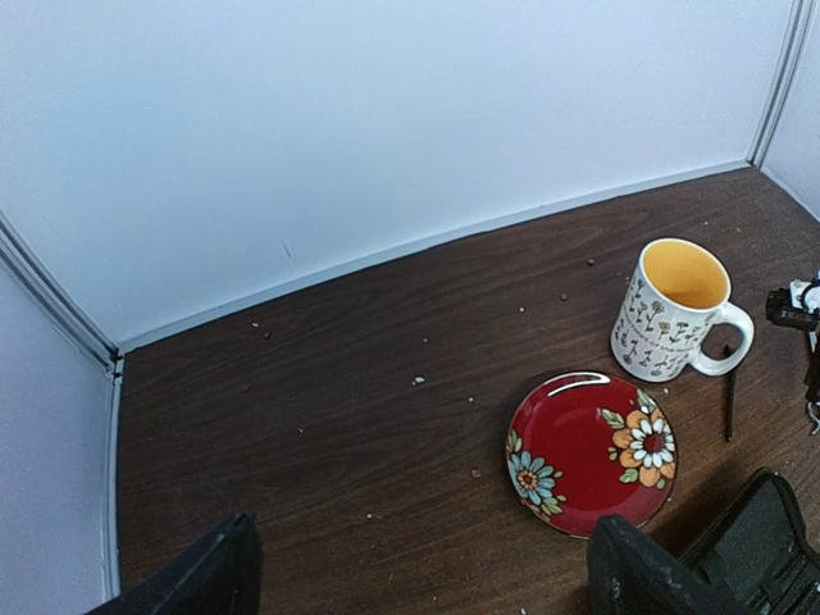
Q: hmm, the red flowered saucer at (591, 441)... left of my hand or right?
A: Right.
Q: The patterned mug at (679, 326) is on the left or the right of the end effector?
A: Right.
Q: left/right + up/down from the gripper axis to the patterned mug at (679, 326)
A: 21.2 cm right; 4.8 cm down.
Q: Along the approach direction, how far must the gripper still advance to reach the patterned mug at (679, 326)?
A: 22.5 cm.
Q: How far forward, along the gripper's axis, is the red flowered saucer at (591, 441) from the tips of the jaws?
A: 22.0 cm.
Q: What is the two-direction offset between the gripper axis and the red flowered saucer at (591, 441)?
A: 15.0 cm right; 16.0 cm down.
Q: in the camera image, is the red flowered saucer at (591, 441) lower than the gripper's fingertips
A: No.
